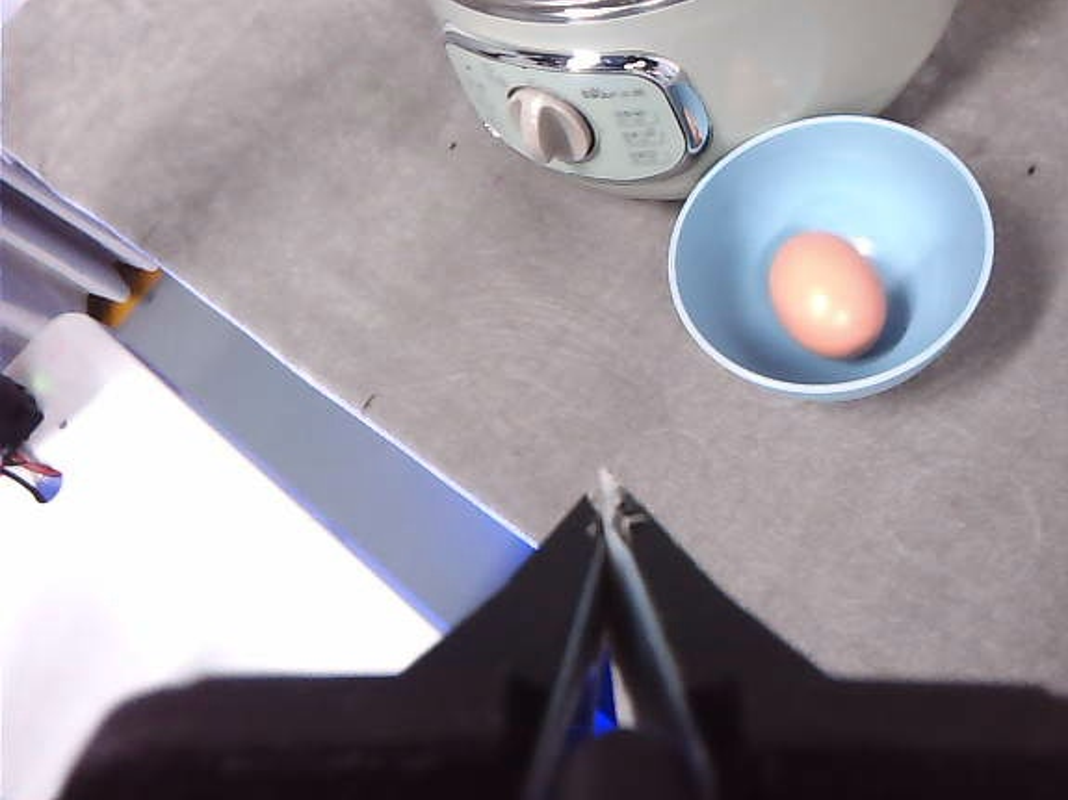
Prompt: Edge to edge, how wide is the egg seen at (827, 294), in cm? Round it. Say it as you would aloud.
Response: Four centimetres.

Prompt: What's the 3D distance the egg seen at (827, 294) to the blue bowl seen at (864, 179), in cm? Round it. Say it as you would aloud.
Response: Six centimetres.

